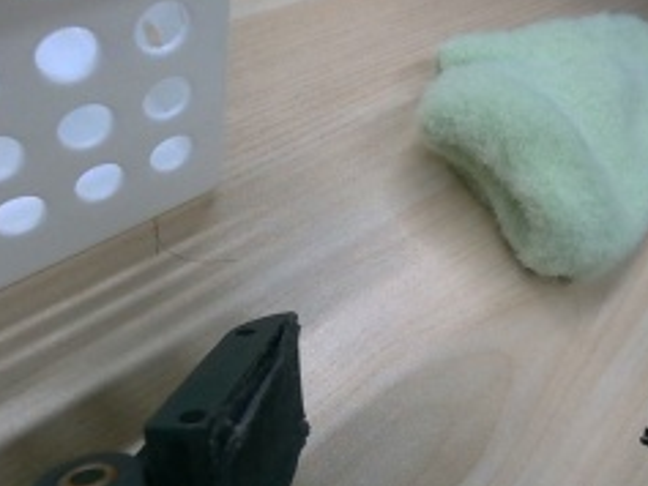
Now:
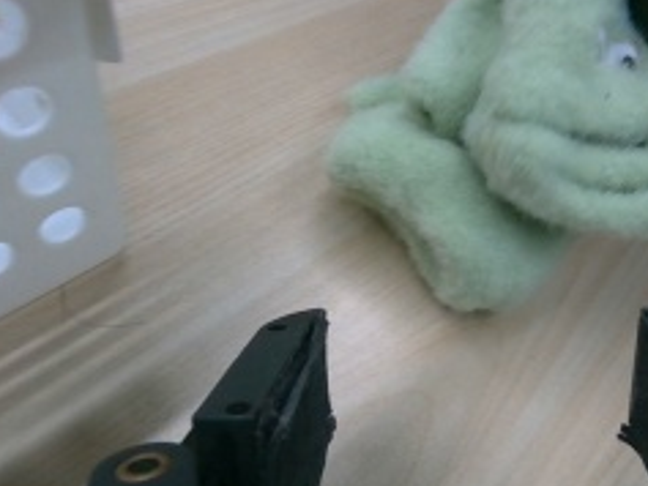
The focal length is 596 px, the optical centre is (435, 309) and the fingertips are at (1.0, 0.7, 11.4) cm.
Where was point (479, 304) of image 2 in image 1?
[566, 269]
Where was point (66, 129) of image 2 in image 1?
[196, 51]
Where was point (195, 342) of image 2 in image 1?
[282, 285]
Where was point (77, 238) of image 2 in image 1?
[181, 169]
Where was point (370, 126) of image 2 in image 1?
[469, 81]
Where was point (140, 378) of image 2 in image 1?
[230, 315]
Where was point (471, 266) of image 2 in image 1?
[565, 229]
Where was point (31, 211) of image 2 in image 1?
[147, 135]
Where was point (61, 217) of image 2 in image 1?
[171, 144]
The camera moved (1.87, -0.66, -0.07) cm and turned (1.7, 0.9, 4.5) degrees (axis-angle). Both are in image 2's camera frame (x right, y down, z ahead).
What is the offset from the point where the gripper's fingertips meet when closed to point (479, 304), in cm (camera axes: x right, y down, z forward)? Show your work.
In image 1: (566, 269)
Lens distortion: small
With the camera's turn undone = (566, 269) rotated by (-1.7, -0.9, -4.5) degrees = (553, 277)
Disparity in x = 553 - 479 = 74 px
Pixels from centre = 553 - 435 = 118 px
Depth = (focal length · move right - pixels from centre · move ahead) / disparity = (596 · 1.87 - 118 · (-0.07)) / 74 = (1114.52 - (-8.26)) / 74 = 1122.78 / 74 = 15.2 cm
Right of the camera = (x - centre x) · depth / focal length = (479 - 435) · 15.2 / 596 = 1.1 cm
Down from the camera = (y - centre y) · depth / focal length = (304 - 309) · 15.2 / 596 = -0.1 cm
Offset = (right, down, depth) - fingertips = (1.1, -0.1, 15.2) - (1.0, 0.7, 11.4) = (0.1, -0.8, 3.8) cm
Between the fingers? no
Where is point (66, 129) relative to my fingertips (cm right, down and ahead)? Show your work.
In image 1: (196, 51)
Lens distortion: small
With the camera's turn undone = (196, 51) rotated by (-1.7, -0.9, -4.5) degrees = (169, 90)
Disparity in x = 169 - 66 = 103 px
Pixels from centre = 169 - 435 = -266 px
Depth = (focal length · move right - pixels from centre · move ahead) / disparity = (596 · 1.87 - (-266) · (-0.07)) / 103 = (1114.52 - 18.62) / 103 = 1095.9 / 103 = 10.6 cm
Right of the camera = (x - centre x) · depth / focal length = (66 - 435) · 10.6 / 596 = -6.6 cm
Down from the camera = (y - centre y) · depth / focal length = (129 - 309) · 10.6 / 596 = -3.2 cm
Offset = (right, down, depth) - fingertips = (-6.6, -3.2, 10.6) - (1.0, 0.7, 11.4) = (-7.6, -3.9, -0.8) cm
Between the fingers? no
